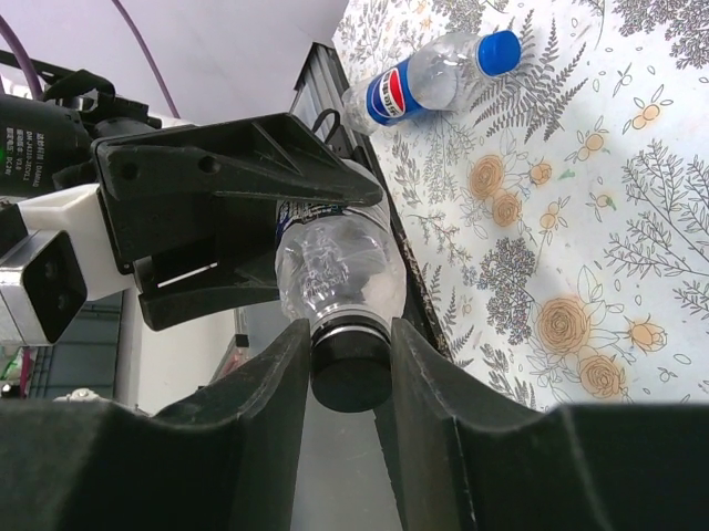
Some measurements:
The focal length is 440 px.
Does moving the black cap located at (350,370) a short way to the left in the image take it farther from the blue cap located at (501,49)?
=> yes
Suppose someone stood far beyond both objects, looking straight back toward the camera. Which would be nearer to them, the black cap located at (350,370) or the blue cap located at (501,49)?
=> the blue cap
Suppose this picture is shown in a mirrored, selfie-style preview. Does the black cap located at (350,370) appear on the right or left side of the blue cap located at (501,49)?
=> right
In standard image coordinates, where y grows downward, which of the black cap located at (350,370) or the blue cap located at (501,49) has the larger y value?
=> the black cap
